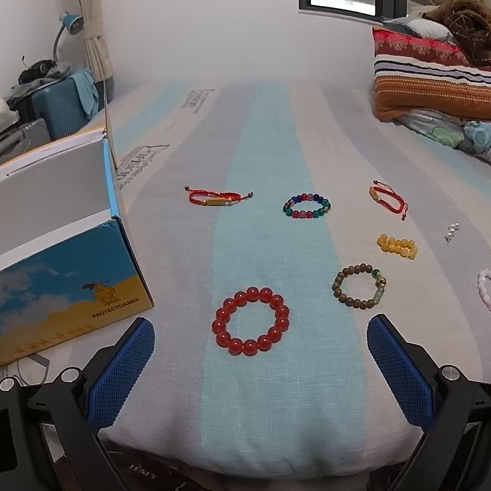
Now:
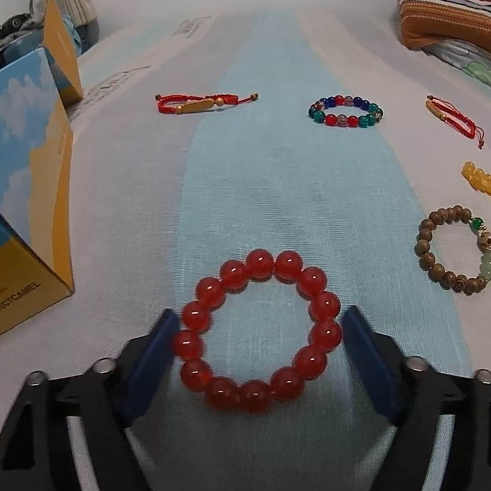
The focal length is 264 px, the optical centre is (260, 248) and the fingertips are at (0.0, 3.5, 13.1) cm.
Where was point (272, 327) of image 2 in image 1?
[258, 320]
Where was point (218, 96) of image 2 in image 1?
[228, 194]
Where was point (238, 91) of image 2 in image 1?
[240, 188]
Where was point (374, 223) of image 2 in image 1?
[311, 274]
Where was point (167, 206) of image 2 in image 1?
[206, 264]
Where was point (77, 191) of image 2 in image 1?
[144, 249]
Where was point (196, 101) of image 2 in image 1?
[214, 198]
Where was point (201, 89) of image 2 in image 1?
[215, 184]
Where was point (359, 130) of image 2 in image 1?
[312, 219]
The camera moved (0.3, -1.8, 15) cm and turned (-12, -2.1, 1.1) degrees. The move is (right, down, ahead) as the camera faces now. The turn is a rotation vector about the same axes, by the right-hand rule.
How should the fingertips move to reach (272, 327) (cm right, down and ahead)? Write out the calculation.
In image 1: (258, 320)
Lens distortion: small
Without the rotation = (258, 320) rotated by (12, 2.1, -1.1) degrees = (268, 263)
Parallax in y = 263 - 327 = -64 px
Pixels from centre = 263 - 248 = 15 px
Depth = (focal length * move down - pixels from centre * move ahead) / parallax = (264 * (-1.8) - 15 * 15) / (-64) = (-475.2 - 225) / (-64) = -700.2 / (-64) = 10.9 cm
Right of the camera = (x - centre x) * depth / focal length = (272 - 260) * 10.9 / 264 = 0.5 cm
Down from the camera = (y - centre y) * depth / focal length = (327 - 248) * 10.9 / 264 = 3.3 cm
From the fingertips = (right, down, depth) - fingertips = (0.5, 3.3, 10.9) - (0.0, 3.5, 13.1) = (0.5, -0.2, -2.2) cm
Would closing now pinch that exact spot? yes
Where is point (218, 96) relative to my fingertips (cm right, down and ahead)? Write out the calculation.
In image 1: (228, 194)
Lens distortion: too large to triangulate
Estimated depth ≈ 22.0 cm
Right of the camera ≈ -4.0 cm
Down from the camera ≈ -14.5 cm
From the fingertips = (right, down, depth) - fingertips = (-4.0, -14.5, 22.0) - (0.0, 3.5, 13.1) = (-4.0, -18.0, 8.9) cm
Would closing now pinch that exact spot? no
